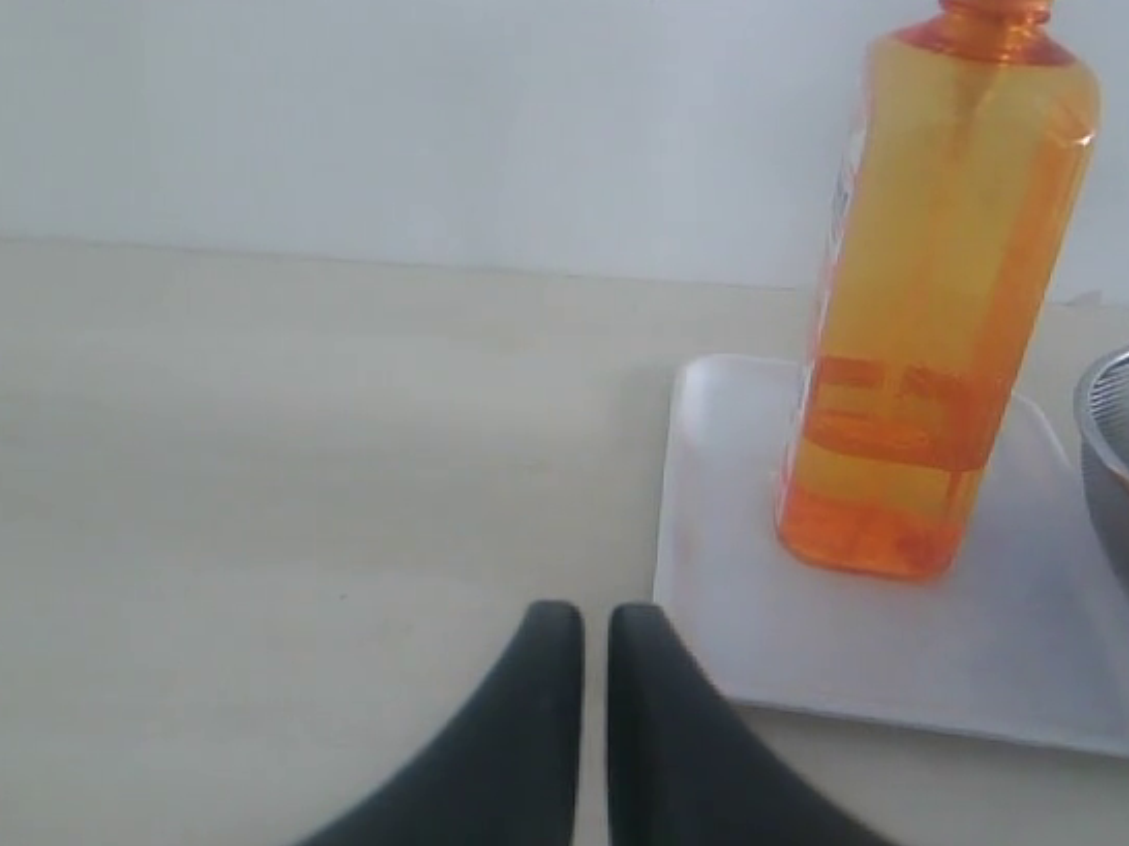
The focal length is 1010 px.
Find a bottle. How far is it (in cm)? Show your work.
Location: (970, 149)
Edges: (828, 252), (1041, 302)
Span in pixels = sqrt((1041 - 828)^2 + (302 - 252)^2) = 219 px
Physical span: about 7.6 cm
Depth = focal length * physical span / span in pixels = 1010 * 7.6 / 219 = 35.1 cm
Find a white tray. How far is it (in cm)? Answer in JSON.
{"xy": [1030, 650], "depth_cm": 40.0}
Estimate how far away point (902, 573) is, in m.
0.425
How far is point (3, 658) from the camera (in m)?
0.353
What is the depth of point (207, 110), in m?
0.594
